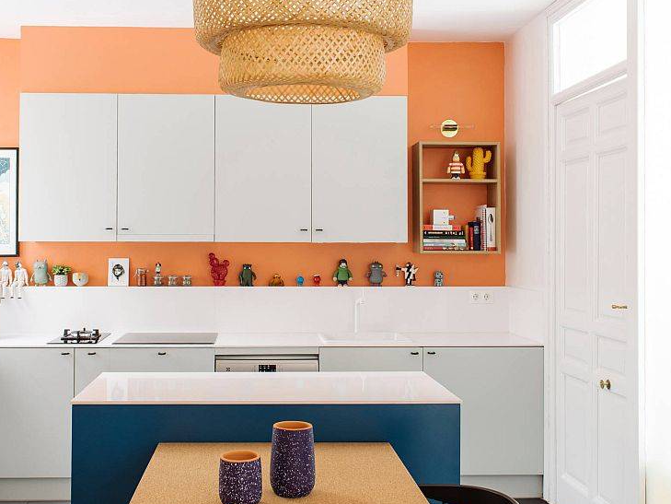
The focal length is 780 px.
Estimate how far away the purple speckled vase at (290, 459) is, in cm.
190.7
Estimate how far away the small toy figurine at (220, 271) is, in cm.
484.8
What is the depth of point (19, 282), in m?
4.777
